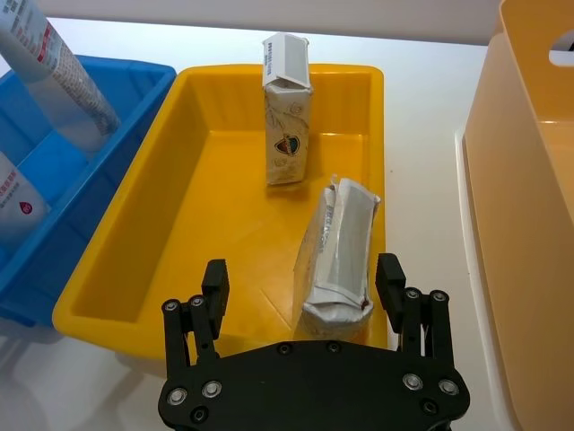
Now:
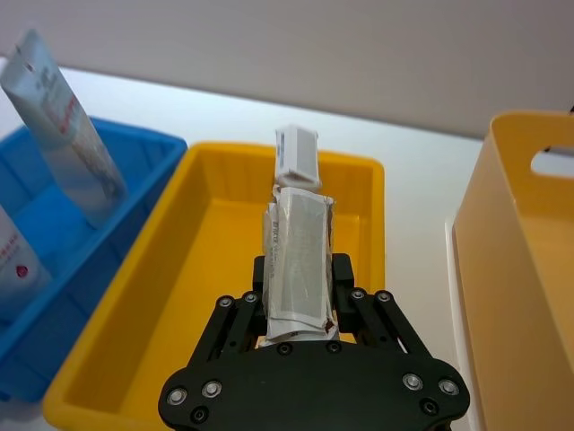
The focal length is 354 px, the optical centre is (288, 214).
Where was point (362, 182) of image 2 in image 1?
[362, 94]
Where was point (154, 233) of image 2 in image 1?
[147, 159]
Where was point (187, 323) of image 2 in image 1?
[192, 249]
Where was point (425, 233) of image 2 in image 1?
[433, 146]
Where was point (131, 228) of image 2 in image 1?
[126, 159]
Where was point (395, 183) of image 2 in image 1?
[400, 99]
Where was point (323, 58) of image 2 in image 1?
out of view
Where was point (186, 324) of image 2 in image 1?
[191, 250]
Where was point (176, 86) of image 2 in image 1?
[166, 22]
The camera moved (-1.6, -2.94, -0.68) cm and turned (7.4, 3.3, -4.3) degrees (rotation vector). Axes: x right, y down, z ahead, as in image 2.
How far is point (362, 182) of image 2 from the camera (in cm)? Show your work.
Same point in image 1: (362, 94)
Lens distortion: small
Without the rotation = (362, 94) rotated by (-7.4, -3.3, 4.3) degrees = (346, 149)
Parallax in y = 149 − 182 = -33 px
Pixels from centre = 149 − 214 = -65 px
Depth = (focal length × move down − pixels from centre × move ahead) / parallax = (354 × (-2.94) − (-65) × (-0.68)) / (-33) = (-1040.76 − 44.2) / (-33) = -1084.96 / (-33) = 32.9 cm
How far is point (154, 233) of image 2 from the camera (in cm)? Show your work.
Same point in image 1: (147, 159)
Lens distortion: small
Without the rotation = (147, 159) rotated by (-7.4, -3.3, 4.3) degrees = (128, 193)
Parallax in y = 193 − 233 = -40 px
Pixels from centre = 193 − 214 = -21 px
Depth = (focal length × move down − pixels from centre × move ahead) / parallax = (354 × (-2.94) − (-21) × (-0.68)) / (-40) = (-1040.76 − 14.28) / (-40) = -1055.04 / (-40) = 26.4 cm
